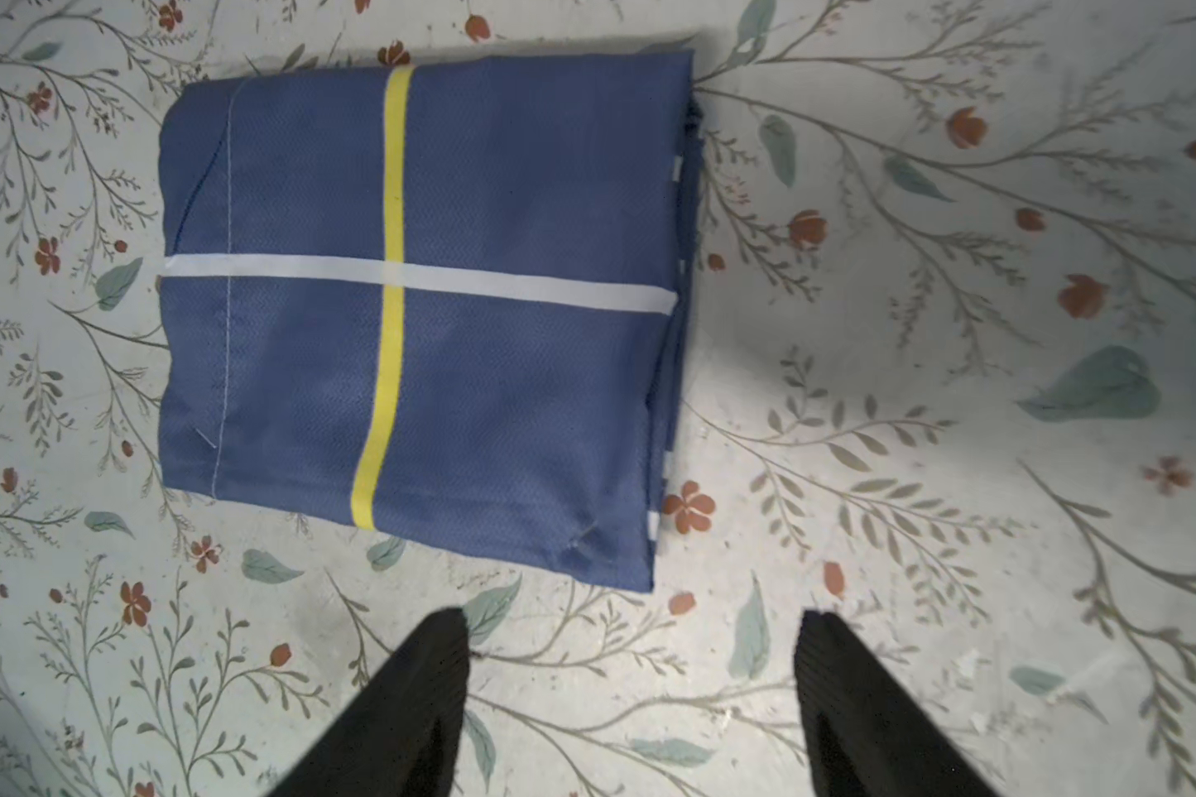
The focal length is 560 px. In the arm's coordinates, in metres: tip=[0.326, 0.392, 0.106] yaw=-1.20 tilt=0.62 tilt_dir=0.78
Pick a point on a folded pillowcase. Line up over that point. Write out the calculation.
Folded pillowcase: pixel (418, 301)
Where the gripper would land: (724, 521)
Offset right in the image ≈ -0.104 m
Offset up in the image ≈ 0.068 m
Image right, in the arm's axes = (cos(yaw), sin(yaw)) = (cos(-1.20), sin(-1.20)) = (0.362, -0.932)
Image up, in the arm's axes = (-sin(yaw), cos(yaw)) = (0.932, 0.362)
Move = offset right × image right + offset up × image up = -0.104 × (0.362, -0.932) + 0.068 × (0.932, 0.362) = (0.026, 0.122) m
New position = tip + move = (0.326, 0.392) + (0.026, 0.122) = (0.352, 0.514) m
Distance to move = √(0.026² + 0.122²) = 0.125 m
Lined up already (within 0.02 m)? 0.125 ≥ 0.02, so no
